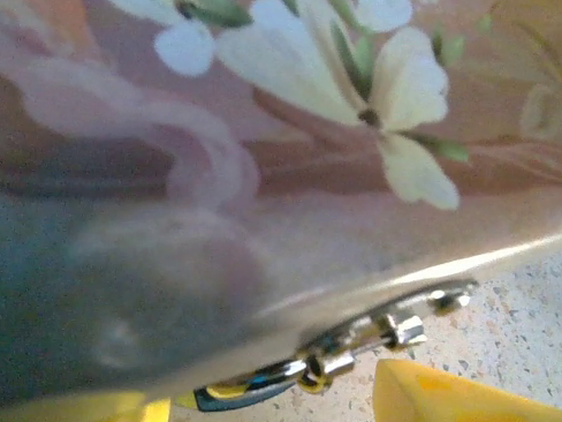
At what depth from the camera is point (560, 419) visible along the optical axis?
67 millimetres

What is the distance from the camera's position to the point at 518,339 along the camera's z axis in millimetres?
158

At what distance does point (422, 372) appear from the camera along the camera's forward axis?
0.082 m

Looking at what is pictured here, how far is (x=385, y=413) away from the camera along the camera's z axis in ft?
0.284

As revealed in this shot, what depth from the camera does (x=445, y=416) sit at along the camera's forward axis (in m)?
0.067

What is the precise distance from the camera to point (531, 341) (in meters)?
0.160

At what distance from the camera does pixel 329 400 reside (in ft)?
0.397

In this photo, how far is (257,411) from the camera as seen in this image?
0.367ft

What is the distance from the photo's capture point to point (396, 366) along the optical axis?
8.4 centimetres

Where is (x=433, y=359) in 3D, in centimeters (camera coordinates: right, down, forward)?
(4.7, 4.6, 14.0)

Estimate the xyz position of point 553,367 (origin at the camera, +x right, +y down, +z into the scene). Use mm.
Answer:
(97, 55, 161)
